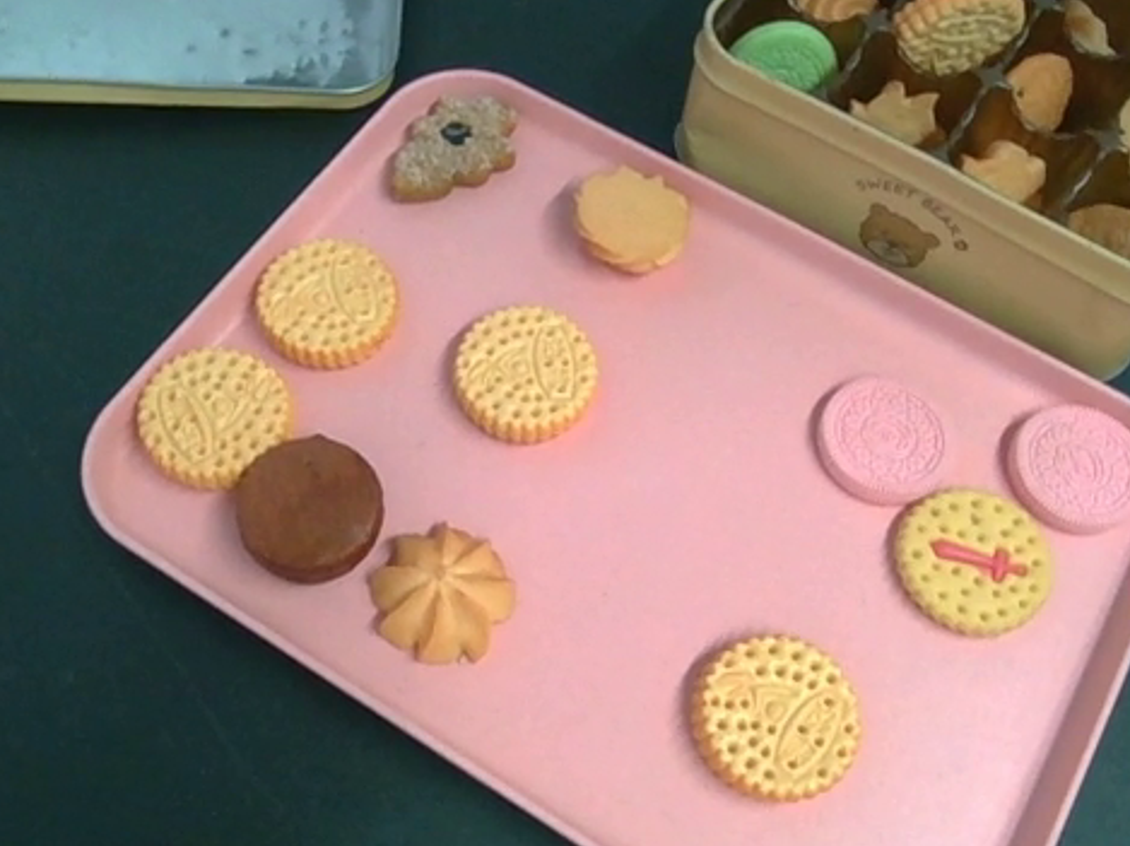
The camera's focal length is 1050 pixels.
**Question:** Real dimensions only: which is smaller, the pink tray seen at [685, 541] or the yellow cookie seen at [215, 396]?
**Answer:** the yellow cookie

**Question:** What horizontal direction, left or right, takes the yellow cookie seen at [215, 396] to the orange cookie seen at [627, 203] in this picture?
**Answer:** right

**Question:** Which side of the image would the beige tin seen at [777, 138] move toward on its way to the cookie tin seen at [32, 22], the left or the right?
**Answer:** left

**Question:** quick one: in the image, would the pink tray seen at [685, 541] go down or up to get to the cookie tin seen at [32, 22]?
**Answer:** up

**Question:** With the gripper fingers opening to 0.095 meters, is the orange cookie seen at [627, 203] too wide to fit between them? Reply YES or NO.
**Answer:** NO

